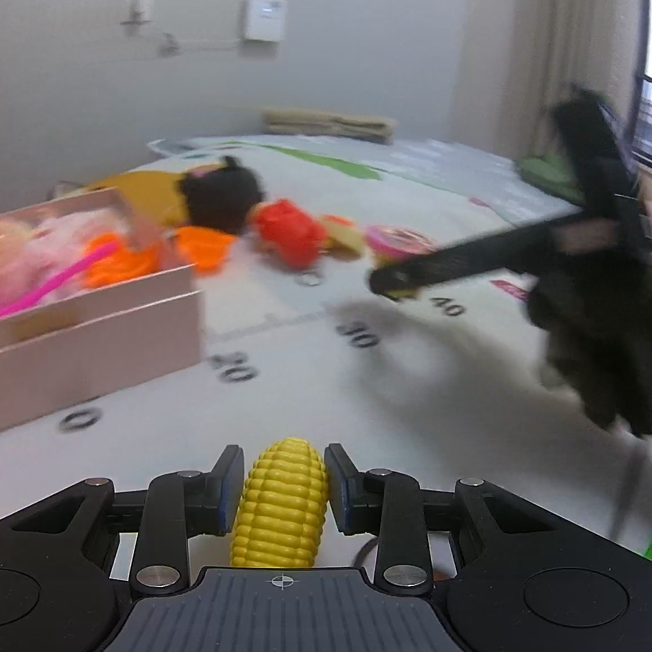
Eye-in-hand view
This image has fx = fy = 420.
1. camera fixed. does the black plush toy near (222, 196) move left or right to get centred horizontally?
right
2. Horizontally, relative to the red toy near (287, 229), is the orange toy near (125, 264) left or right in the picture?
left
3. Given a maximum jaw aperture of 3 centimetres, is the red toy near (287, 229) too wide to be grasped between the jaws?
Yes.
